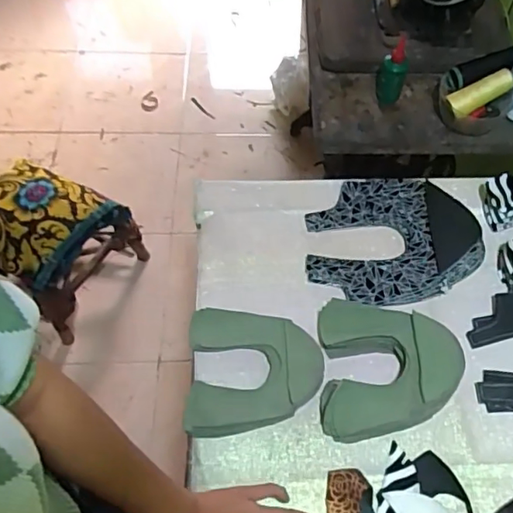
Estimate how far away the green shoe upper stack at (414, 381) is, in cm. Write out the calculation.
Opposite edges: (326, 354), (464, 354)
Physical size ≈ 17.2 cm
Size in the image = 464 − 326 = 138 px
Focal length ≈ 540 px
Depth = focal length × physical size / size in the image = 540 × 17.2 / 138 = 67.3 cm
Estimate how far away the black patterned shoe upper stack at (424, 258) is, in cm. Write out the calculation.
Opposite edges: (306, 257), (484, 257)
Physical size ≈ 25.2 cm
Size in the image = 484 − 306 = 178 px
Depth = focal length × physical size / size in the image = 540 × 25.2 / 178 = 76.4 cm
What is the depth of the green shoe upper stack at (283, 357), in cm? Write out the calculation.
Opposite edges: (192, 383), (321, 383)
Physical size ≈ 16.3 cm
Size in the image = 321 − 192 = 129 px
Depth = focal length × physical size / size in the image = 540 × 16.3 / 129 = 68.2 cm
